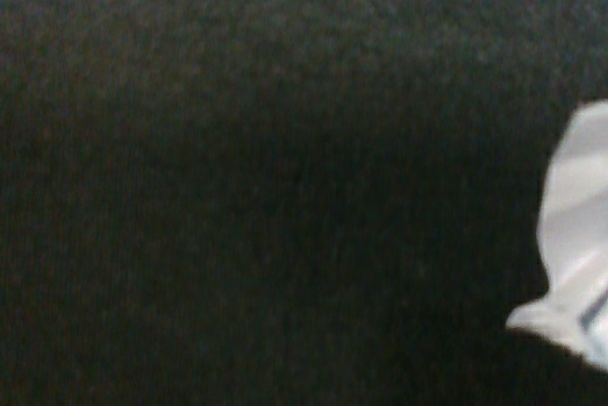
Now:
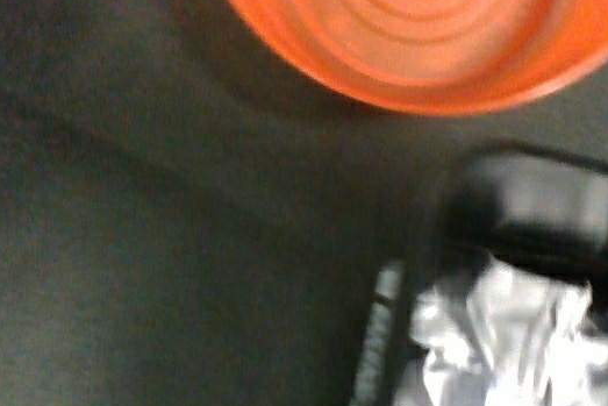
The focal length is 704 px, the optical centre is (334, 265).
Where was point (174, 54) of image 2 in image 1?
out of view
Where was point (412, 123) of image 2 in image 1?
out of view
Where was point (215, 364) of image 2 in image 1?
out of view
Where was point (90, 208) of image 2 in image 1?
out of view
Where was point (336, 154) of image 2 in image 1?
out of view
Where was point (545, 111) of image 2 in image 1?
out of view
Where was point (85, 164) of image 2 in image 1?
out of view
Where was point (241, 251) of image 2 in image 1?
out of view
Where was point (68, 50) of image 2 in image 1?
out of view
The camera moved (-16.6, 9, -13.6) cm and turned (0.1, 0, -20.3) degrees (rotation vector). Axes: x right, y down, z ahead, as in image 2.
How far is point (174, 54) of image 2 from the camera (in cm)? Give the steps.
Match in image 1: out of view, so can't triangulate
Depth by eye ≈ 21.4 cm
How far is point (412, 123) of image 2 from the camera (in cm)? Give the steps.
Match in image 1: out of view, so can't triangulate
Depth by eye ≈ 21.3 cm
